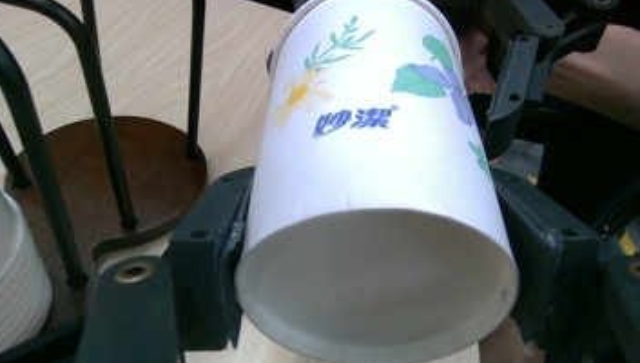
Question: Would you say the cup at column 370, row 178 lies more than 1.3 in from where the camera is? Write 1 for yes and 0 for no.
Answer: 1

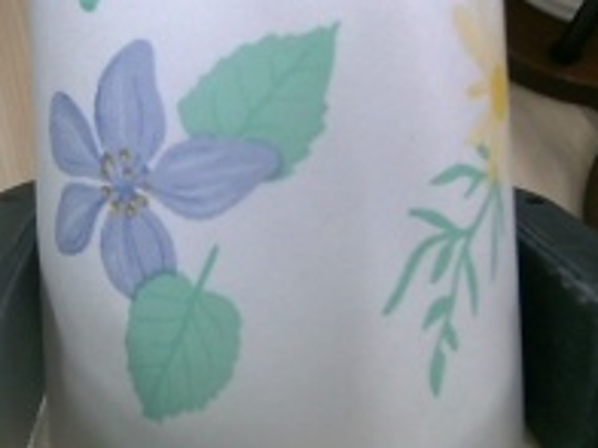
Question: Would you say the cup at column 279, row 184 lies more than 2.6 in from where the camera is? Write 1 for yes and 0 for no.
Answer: 0

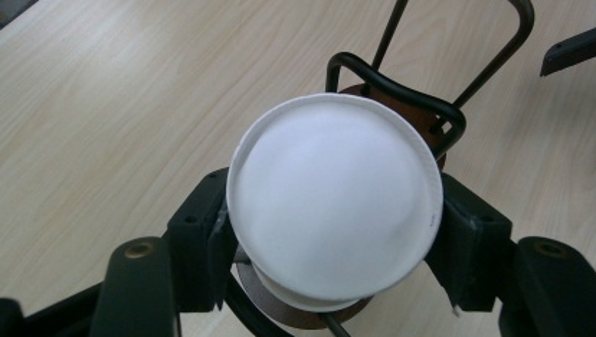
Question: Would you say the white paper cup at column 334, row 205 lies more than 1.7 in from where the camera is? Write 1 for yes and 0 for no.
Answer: 1

